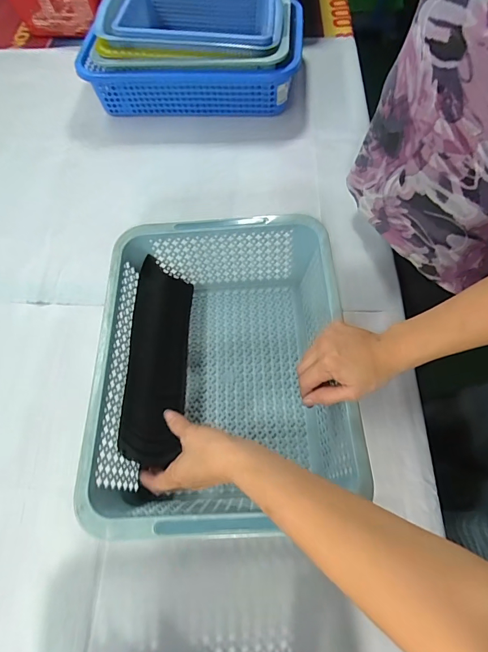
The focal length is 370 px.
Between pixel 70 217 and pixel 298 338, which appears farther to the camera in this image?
pixel 70 217

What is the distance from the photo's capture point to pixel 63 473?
19.44 inches

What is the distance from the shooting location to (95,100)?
2.859 feet

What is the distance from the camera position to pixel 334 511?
27.4 cm

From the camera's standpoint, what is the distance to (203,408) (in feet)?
1.711

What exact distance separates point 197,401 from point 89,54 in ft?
2.415

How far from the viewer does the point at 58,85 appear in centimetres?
93.4

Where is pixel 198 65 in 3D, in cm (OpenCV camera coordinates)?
(-8.9, -50.9, 72.8)

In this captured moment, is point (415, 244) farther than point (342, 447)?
Yes

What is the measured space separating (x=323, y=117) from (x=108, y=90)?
466 millimetres

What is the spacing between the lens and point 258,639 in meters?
0.403

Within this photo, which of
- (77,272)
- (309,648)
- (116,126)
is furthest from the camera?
(116,126)

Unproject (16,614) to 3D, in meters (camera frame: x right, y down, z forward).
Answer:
(-0.261, 0.329, 0.426)

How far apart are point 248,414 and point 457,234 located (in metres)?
0.368

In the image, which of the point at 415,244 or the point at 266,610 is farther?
the point at 415,244

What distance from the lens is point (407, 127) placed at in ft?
1.472

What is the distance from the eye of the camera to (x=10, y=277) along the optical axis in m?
0.651

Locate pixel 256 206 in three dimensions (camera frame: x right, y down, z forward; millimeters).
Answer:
(24, -231, 723)

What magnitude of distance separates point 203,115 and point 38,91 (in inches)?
17.73

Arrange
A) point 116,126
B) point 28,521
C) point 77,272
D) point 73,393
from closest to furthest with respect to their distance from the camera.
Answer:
point 28,521 < point 73,393 < point 77,272 < point 116,126

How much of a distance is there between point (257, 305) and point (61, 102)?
74.2cm

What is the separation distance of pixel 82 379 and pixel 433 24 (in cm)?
60.9

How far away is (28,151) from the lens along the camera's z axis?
0.804m
